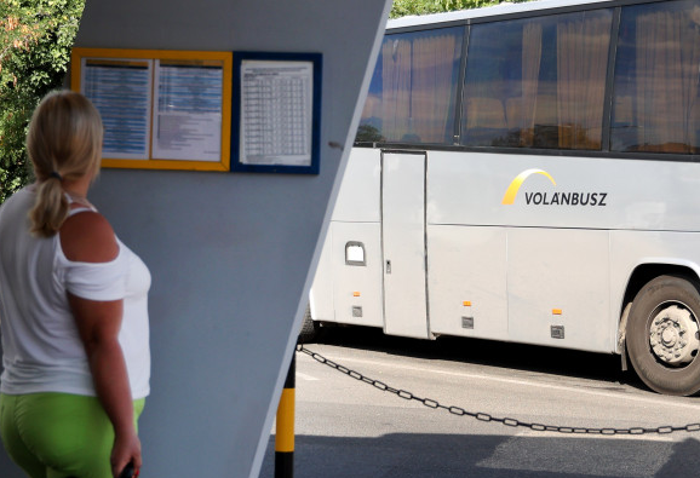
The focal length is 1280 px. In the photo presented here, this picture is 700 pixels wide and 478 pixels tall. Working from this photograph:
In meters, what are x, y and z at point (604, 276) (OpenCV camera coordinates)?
(2.48, 0.37, 12.42)

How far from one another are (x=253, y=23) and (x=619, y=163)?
8.54m

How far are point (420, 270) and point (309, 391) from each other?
2.95m

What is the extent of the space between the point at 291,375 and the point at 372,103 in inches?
417

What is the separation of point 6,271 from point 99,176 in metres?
0.84

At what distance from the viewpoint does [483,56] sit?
13.7 metres

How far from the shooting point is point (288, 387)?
460 cm

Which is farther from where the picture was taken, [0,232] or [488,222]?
[488,222]

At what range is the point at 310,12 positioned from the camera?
13.7 feet

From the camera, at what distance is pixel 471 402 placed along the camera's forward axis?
11055 mm

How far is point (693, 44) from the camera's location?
466 inches

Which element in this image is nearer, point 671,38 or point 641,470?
point 641,470

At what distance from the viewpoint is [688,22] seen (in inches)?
468

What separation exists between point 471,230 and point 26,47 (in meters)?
9.80

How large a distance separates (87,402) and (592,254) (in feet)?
31.3

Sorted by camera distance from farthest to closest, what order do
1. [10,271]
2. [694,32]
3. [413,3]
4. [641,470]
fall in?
[413,3]
[694,32]
[641,470]
[10,271]

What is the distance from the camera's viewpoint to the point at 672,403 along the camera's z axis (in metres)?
11.1

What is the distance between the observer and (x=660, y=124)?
1193 cm

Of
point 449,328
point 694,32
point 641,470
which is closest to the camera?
point 641,470

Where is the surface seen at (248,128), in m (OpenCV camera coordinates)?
(-0.33, -0.36, 4.24)

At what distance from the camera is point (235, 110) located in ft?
13.9

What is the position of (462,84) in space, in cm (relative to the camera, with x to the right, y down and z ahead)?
(121, -167, 1388)

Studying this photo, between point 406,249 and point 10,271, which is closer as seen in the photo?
point 10,271
